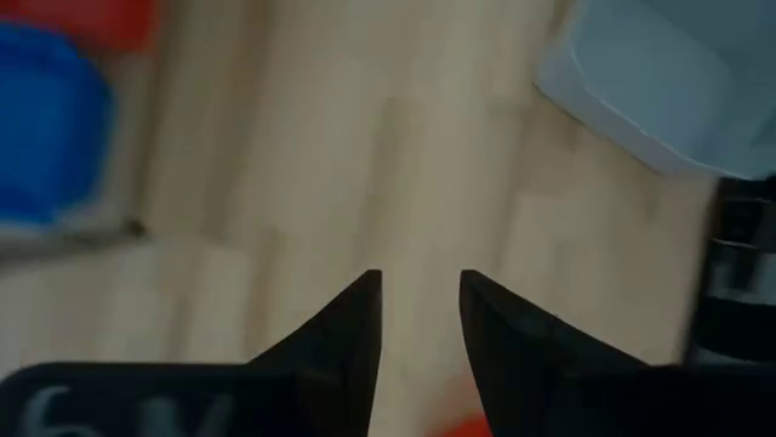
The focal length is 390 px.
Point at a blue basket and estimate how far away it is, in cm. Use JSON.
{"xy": [33, 80], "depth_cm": 29.0}
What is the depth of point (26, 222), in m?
0.233
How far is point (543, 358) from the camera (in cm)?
6.2
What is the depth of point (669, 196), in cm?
38.3
